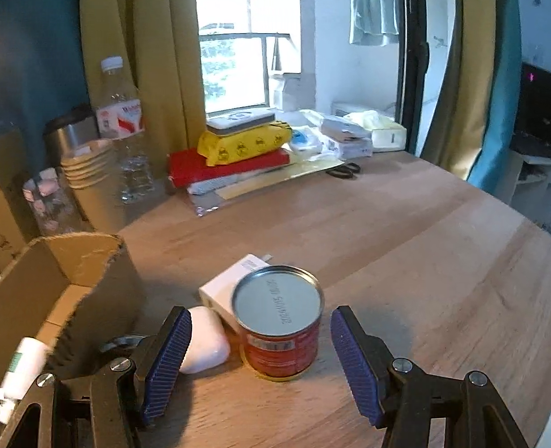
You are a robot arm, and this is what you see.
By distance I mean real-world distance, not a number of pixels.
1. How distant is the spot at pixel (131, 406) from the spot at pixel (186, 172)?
35.0 cm
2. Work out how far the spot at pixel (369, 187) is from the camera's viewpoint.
38.8 cm
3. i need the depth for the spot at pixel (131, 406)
5.7 cm
